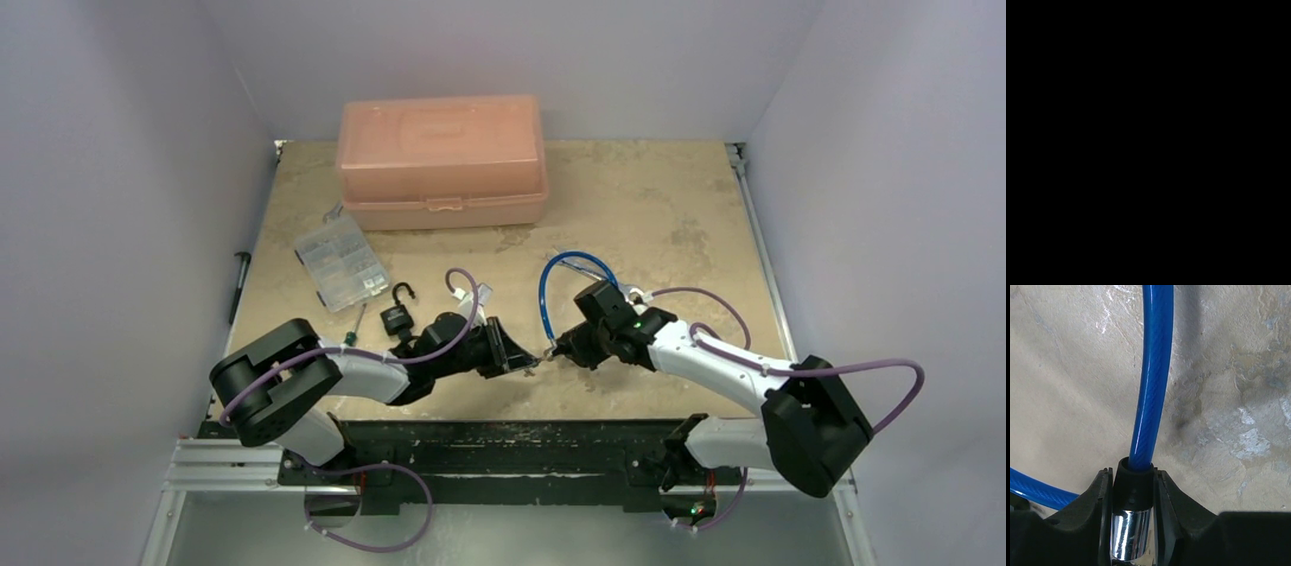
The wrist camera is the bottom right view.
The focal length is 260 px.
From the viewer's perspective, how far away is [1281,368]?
0.117 meters

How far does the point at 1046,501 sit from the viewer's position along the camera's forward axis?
0.147 metres

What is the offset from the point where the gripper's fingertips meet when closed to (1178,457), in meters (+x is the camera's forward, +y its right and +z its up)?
(0.033, 0.028, 0.006)

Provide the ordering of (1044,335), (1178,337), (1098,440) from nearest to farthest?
1. (1178,337)
2. (1044,335)
3. (1098,440)

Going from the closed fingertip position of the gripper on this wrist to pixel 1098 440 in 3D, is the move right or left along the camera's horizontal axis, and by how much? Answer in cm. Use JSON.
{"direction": "left", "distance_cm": 3.5}

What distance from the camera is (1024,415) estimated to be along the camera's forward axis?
235 mm

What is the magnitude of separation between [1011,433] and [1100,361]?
0.171 meters

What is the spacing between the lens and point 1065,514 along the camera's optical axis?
0.258 feet

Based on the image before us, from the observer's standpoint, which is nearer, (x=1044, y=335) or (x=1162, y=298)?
(x=1162, y=298)

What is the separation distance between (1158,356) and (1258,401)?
5.8 centimetres

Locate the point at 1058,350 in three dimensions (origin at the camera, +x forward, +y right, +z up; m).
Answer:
(0.166, -0.061, 0.050)

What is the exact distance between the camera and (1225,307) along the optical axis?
11.1cm

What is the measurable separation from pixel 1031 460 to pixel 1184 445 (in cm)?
20.1

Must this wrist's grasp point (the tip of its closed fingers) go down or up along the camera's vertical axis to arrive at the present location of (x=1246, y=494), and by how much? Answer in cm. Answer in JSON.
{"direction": "down", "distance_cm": 1.9}

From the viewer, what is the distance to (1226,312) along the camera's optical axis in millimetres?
112

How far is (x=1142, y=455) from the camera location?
129mm

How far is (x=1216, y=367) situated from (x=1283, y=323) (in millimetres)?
34

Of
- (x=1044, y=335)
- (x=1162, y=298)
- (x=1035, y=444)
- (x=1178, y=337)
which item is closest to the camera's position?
(x=1162, y=298)

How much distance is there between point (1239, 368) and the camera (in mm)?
125

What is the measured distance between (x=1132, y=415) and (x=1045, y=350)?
0.075 meters

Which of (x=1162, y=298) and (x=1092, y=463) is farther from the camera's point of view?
(x=1092, y=463)

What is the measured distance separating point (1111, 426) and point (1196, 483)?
77 millimetres

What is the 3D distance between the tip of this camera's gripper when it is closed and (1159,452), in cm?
4.3

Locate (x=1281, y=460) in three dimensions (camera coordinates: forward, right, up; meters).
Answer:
(0.147, 0.074, -0.020)

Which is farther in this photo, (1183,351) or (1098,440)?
(1098,440)

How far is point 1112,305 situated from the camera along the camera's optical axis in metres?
0.131

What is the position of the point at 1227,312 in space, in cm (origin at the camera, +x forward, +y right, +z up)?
(11.2, 3.3, 4.9)
